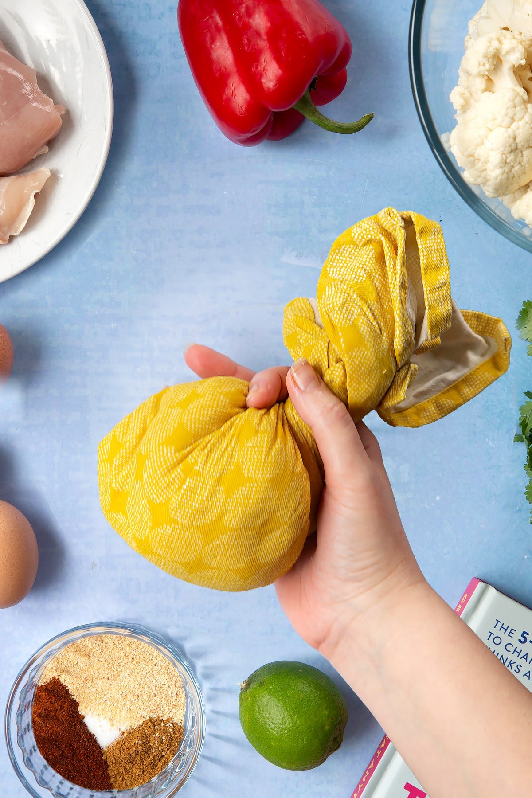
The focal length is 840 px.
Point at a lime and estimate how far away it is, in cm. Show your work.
Pixel: (292, 714)
Edges: (253, 673), (329, 753)
Span in the image = sqrt((329 - 253)**2 + (753 - 673)**2) = 110 px
True span ~ 6.2 cm
Depth = focal length * true span / span in the image = 840 * 6.2 / 110 = 47.3 cm
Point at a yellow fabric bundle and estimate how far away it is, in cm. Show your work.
Pixel: (270, 457)
Edges: (133, 546), (449, 279)
Span in the image = sqrt((449 - 133)**2 + (546 - 279)**2) = 414 px
True span ~ 18.2 cm
Depth = focal length * true span / span in the image = 840 * 18.2 / 414 = 36.9 cm
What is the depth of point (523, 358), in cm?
50.5
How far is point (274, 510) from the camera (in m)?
0.361
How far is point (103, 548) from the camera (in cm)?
51.6
